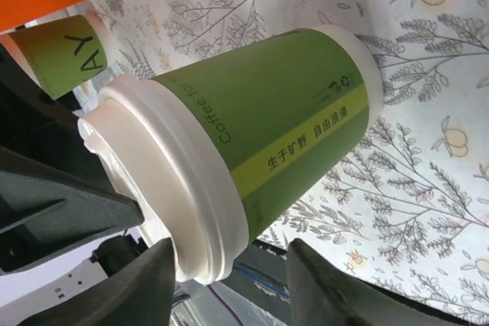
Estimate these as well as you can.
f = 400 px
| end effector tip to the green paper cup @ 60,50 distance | 36.6 cm |
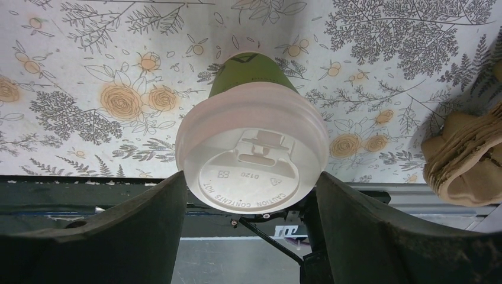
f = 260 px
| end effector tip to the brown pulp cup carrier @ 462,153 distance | 23.9 cm |
